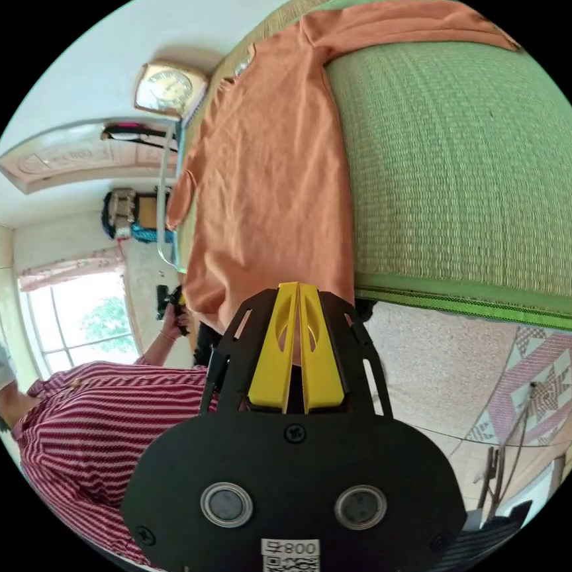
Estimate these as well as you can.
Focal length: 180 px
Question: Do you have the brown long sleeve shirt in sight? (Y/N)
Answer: Y

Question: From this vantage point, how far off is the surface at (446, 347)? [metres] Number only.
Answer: 0.423

